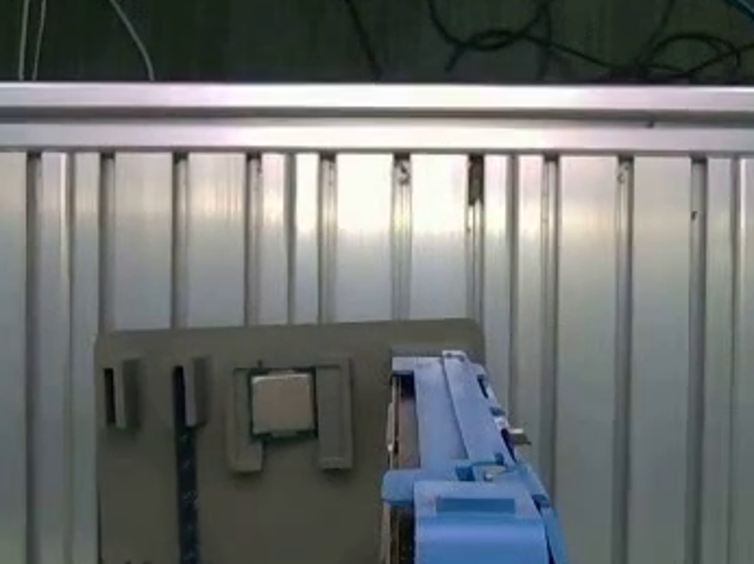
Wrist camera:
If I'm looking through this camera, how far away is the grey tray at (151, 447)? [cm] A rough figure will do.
46
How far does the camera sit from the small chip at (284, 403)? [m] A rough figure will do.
0.45
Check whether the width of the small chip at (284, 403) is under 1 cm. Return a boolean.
false
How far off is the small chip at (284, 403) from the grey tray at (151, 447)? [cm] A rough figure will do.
8
